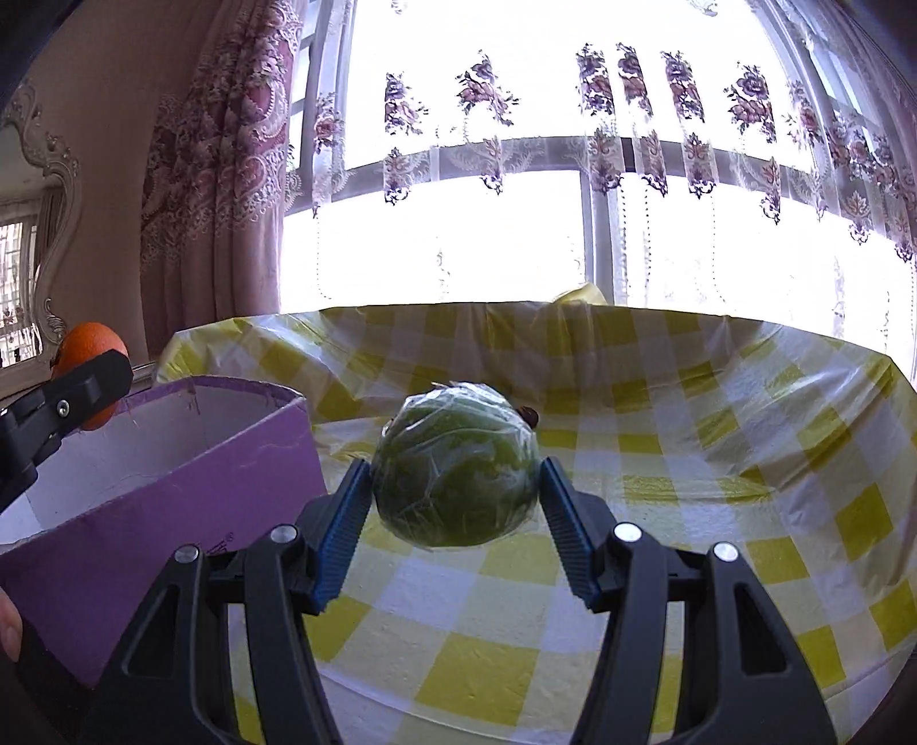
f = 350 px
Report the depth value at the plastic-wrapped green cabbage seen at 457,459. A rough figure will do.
10 centimetres
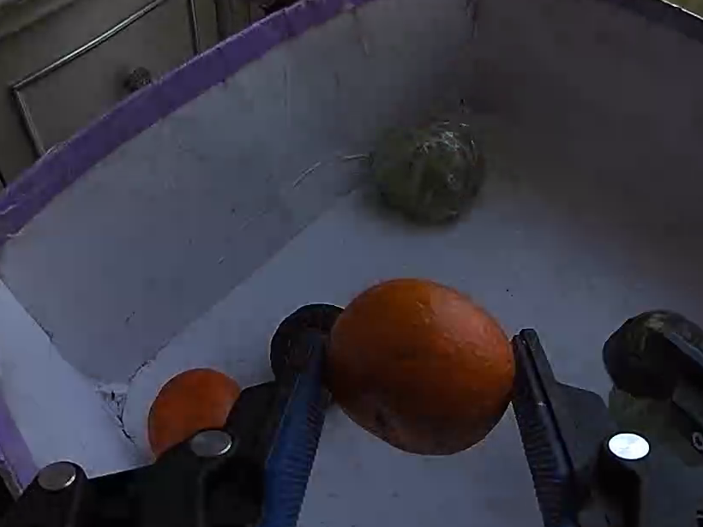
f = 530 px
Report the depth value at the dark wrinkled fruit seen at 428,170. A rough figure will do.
27 centimetres
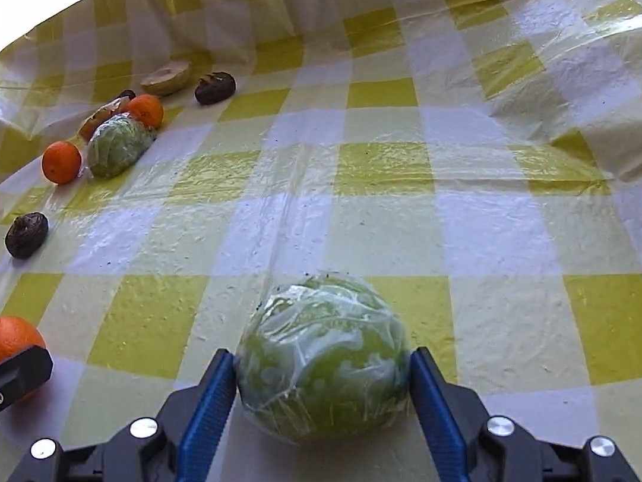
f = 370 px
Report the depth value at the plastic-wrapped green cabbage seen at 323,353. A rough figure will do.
10 centimetres
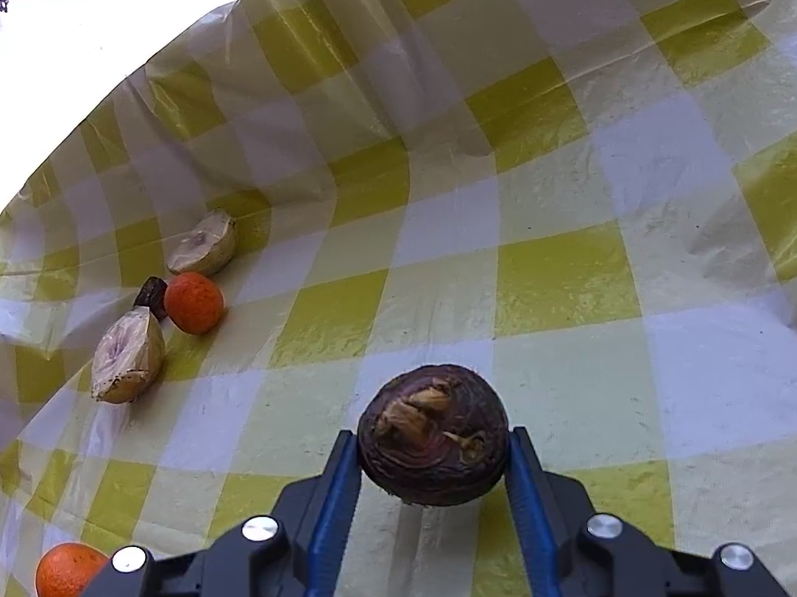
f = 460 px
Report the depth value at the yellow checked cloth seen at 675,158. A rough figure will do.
17 centimetres
